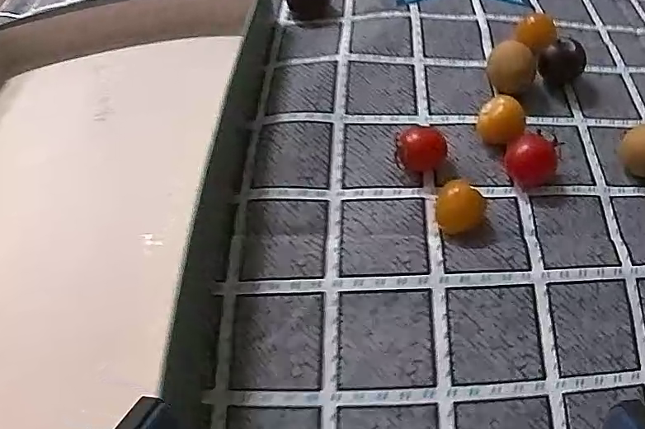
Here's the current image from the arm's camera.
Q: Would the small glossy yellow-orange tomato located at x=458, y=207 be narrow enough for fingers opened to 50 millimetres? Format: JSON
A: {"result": true}
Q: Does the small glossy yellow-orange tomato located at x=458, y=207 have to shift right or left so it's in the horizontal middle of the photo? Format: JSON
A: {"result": "left"}
